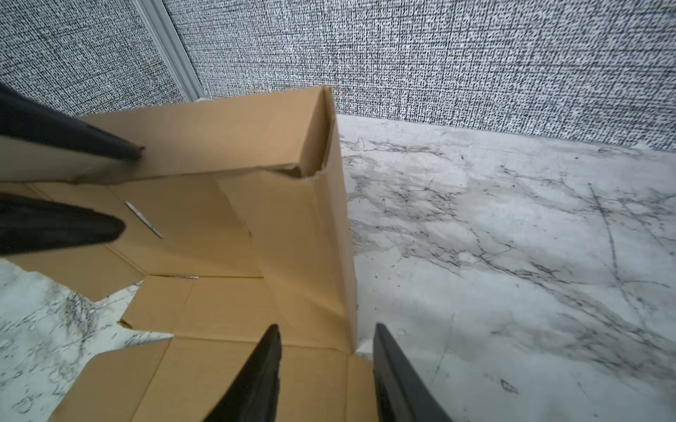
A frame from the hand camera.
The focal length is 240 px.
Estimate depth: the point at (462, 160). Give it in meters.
~0.286m

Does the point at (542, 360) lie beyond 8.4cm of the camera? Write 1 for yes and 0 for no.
1

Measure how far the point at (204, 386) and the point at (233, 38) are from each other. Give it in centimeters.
~55.7cm

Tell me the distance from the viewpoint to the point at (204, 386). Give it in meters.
~0.163m

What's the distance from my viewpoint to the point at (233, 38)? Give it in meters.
~0.490m

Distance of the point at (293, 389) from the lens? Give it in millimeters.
~155mm

